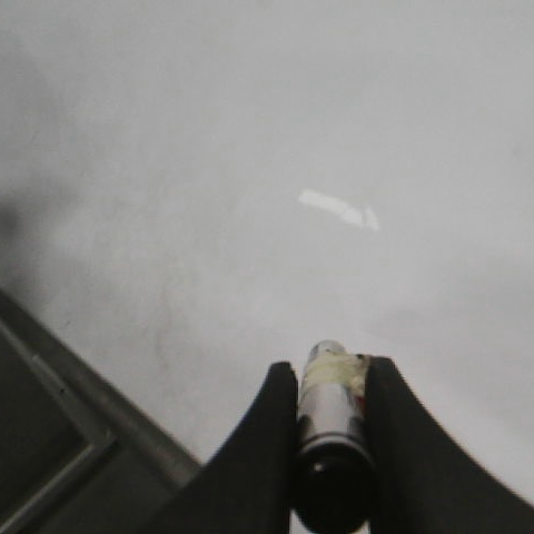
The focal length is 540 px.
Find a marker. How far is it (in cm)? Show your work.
Location: (334, 475)
Endpoints: (298, 437), (364, 437)
Span in pixels = 364 - 298 = 66 px
True span ≈ 1.1 cm
Distance from the camera = focal length × true span / span in pixels = 540 × 1.1 / 66 = 9.0 cm
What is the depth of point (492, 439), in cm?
21.8
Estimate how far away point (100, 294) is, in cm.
38.2
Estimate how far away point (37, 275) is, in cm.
43.3
